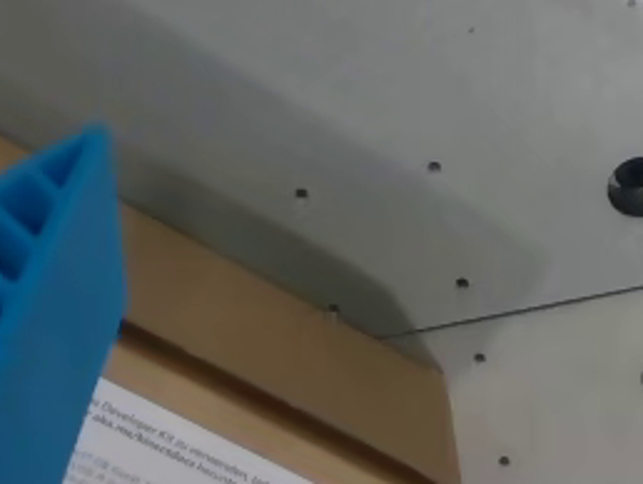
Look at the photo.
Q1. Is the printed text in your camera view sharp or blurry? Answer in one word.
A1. Blurry

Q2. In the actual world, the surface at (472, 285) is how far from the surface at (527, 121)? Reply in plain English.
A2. Estimated: 0.052 m.

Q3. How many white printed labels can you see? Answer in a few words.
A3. just one

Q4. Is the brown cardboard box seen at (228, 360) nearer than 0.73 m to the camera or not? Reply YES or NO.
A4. YES.

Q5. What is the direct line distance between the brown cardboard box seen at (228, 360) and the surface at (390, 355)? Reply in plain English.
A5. Straight line: 0.067 m.

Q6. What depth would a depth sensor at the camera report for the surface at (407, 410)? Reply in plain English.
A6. About 0.397 m from the camera.

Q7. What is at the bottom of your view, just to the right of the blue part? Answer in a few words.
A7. a cardboard box with a printed label

